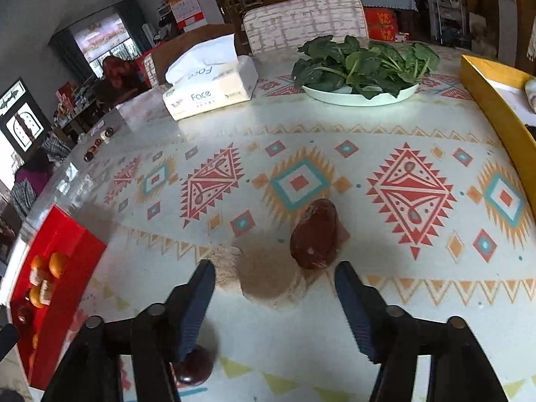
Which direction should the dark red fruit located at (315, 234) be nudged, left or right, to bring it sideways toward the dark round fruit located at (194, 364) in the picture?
Left.
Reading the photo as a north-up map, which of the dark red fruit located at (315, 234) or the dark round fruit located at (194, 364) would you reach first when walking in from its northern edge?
The dark red fruit.
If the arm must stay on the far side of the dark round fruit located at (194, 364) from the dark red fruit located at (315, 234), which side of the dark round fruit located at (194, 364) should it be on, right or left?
Left.
